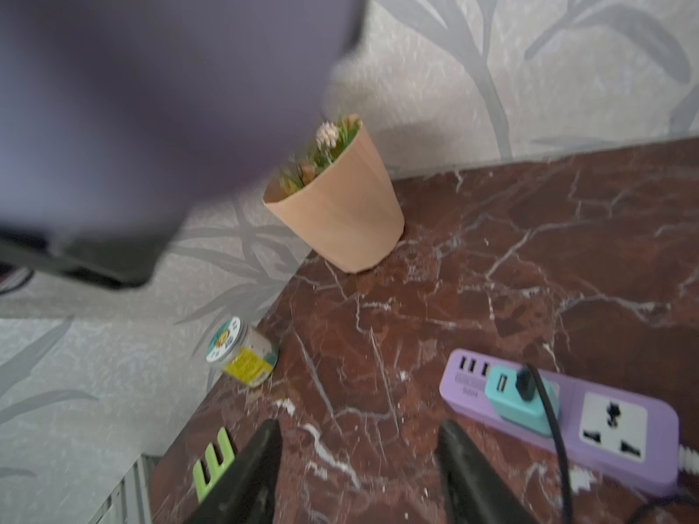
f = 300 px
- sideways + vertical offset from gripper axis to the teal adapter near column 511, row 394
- Right by 10.9 centimetres / down by 8.5 centimetres.
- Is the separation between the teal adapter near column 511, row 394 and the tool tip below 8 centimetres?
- No.
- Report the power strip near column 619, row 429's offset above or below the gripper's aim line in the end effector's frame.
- Down by 9.8 centimetres.
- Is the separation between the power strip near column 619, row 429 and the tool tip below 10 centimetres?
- No.
